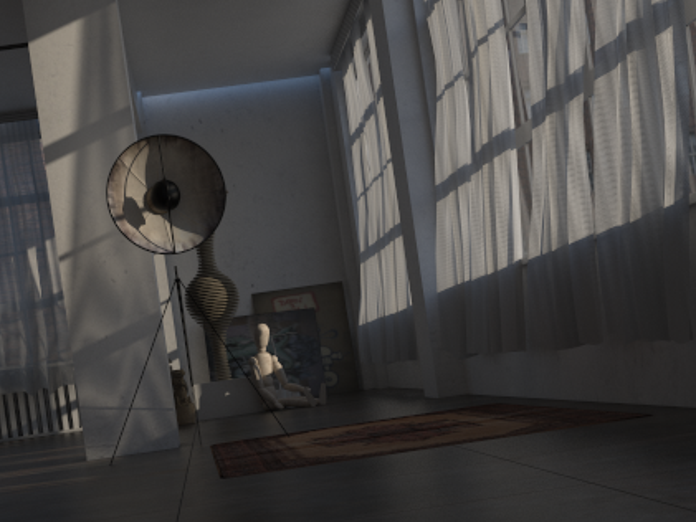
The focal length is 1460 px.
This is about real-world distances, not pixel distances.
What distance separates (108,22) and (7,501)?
4.03 metres

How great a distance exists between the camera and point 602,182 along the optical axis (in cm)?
648

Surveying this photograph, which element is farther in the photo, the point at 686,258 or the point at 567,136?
the point at 567,136

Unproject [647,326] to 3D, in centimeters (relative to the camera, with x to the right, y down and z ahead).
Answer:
(120, 26, 589)

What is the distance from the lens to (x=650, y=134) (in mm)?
5932

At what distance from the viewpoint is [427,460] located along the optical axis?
17.6 feet

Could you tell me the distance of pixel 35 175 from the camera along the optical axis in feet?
58.7

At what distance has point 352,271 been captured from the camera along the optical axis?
1806cm

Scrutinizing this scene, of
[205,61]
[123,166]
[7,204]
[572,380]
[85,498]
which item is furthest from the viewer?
[7,204]

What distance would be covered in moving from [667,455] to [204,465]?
318cm

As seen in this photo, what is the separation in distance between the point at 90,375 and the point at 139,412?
0.39m

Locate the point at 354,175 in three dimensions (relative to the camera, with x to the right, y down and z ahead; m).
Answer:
(0.07, -0.97, 16.85)

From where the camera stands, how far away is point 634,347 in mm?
6963

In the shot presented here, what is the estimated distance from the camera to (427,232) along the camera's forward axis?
11.6 metres

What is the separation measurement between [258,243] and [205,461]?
1118 cm

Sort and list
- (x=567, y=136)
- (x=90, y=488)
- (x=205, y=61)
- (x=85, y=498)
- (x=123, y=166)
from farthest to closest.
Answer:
(x=205, y=61) → (x=123, y=166) → (x=567, y=136) → (x=90, y=488) → (x=85, y=498)

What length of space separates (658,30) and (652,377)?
173 centimetres

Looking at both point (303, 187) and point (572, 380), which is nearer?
point (572, 380)

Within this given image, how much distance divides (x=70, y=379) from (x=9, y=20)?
16.1 ft

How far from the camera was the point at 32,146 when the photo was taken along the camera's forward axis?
17926mm

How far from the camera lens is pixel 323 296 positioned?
722 inches

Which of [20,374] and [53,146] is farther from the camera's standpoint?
[20,374]

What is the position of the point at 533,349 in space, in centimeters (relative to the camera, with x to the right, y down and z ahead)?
(114, 55, 908)
